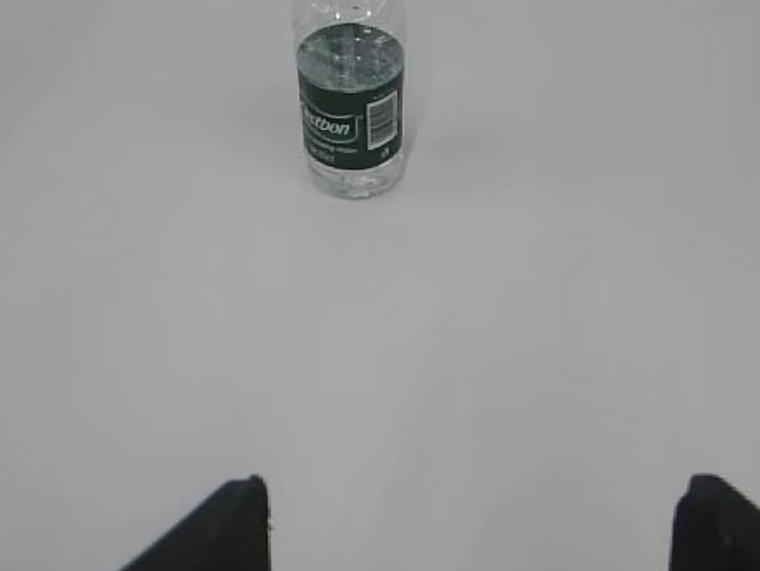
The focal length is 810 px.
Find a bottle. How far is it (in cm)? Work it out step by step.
Location: (346, 4)
Opposite edges: (300, 80), (403, 80)
Size in the image = 403 - 300 = 103 px
Actual size ~ 5.5 cm
Distance from the camera = focal length * actual size / size in the image = 810 * 5.5 / 103 = 43.3 cm
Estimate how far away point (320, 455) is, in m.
0.383
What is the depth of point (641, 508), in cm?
37.8
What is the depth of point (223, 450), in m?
0.381
